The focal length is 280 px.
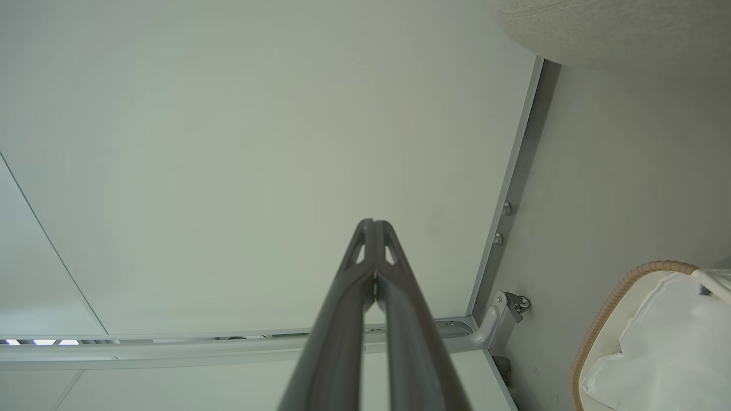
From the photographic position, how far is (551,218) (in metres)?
0.651

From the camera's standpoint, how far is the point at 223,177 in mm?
635

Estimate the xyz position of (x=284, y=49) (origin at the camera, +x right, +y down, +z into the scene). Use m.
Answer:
(-0.157, -0.302, 0.540)

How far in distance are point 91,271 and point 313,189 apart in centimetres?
62.7

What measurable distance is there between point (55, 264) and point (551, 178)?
49.38 inches

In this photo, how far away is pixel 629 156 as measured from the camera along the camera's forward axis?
1.522ft

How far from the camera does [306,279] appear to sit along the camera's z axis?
0.800m

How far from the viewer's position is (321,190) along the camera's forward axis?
26.88 inches

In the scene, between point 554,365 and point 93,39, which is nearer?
point 93,39

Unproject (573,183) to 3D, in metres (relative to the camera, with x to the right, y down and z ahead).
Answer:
(0.443, -0.045, 0.587)

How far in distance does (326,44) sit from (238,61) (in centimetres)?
17.6

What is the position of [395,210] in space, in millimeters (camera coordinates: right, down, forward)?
(79, 16, 728)

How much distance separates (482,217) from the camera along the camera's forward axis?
2.499ft

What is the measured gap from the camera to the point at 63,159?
22.30 inches

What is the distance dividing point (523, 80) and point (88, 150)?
0.943m

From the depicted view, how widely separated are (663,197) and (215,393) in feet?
3.283

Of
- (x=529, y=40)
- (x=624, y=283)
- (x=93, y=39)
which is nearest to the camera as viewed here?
(x=529, y=40)

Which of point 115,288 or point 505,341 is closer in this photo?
point 115,288

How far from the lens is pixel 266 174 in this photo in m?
0.647

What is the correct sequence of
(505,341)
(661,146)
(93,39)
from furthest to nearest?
(505,341) > (93,39) > (661,146)

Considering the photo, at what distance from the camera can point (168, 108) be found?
0.554 m

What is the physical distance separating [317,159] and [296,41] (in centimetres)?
24.1

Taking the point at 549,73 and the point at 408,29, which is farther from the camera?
the point at 549,73
